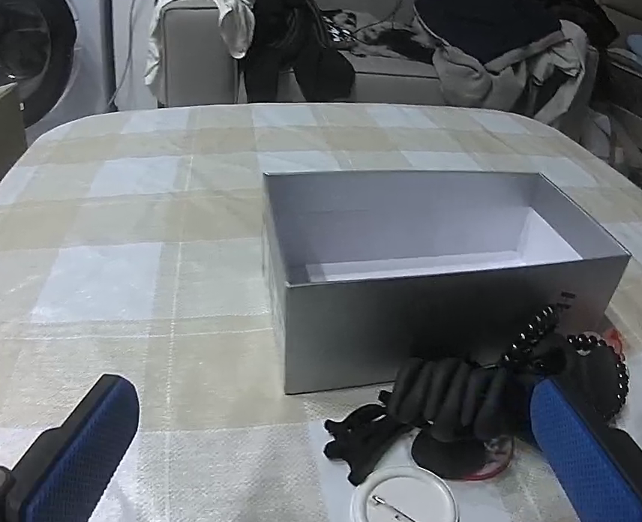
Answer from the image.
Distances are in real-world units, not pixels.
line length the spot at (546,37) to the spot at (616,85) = 90 cm
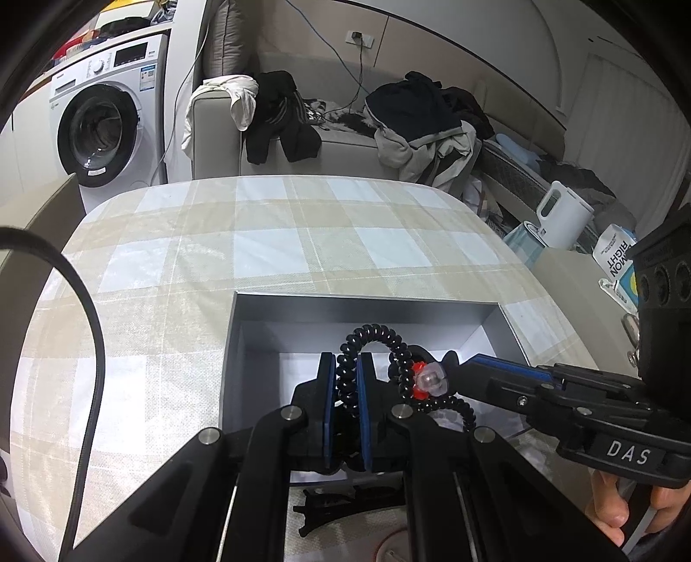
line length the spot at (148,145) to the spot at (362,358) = 125 cm
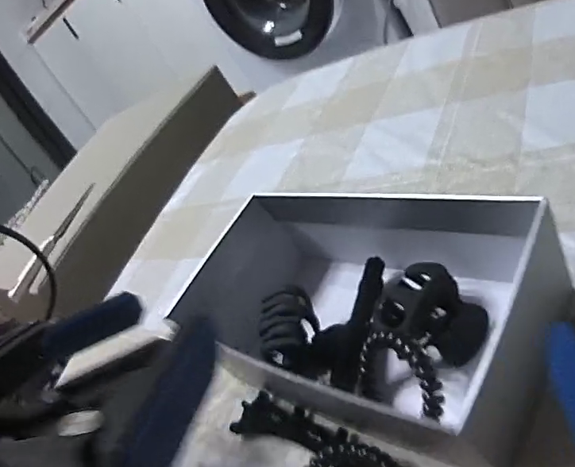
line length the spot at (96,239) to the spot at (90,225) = 2 cm
